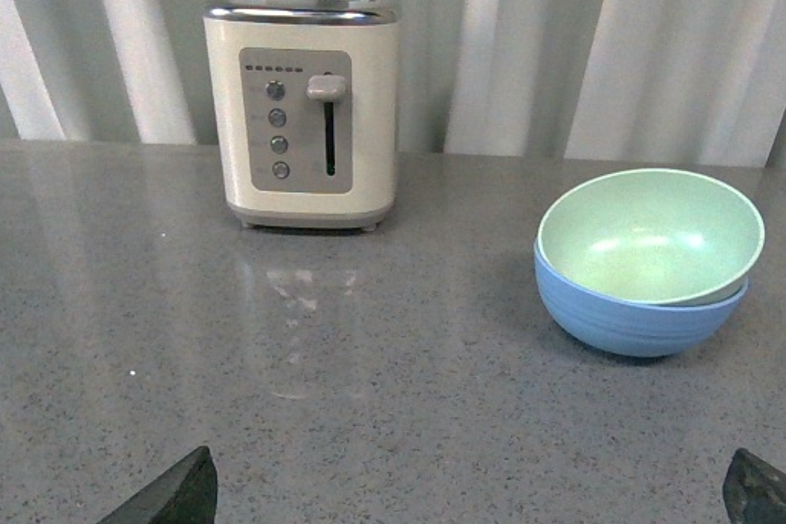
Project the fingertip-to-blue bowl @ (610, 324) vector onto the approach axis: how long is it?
~23.9 cm
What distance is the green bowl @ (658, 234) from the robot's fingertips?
~39.0 cm
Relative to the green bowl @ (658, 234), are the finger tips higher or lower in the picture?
lower
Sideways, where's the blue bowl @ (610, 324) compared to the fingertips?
right by 11.1 cm
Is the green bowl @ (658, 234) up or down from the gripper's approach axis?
down
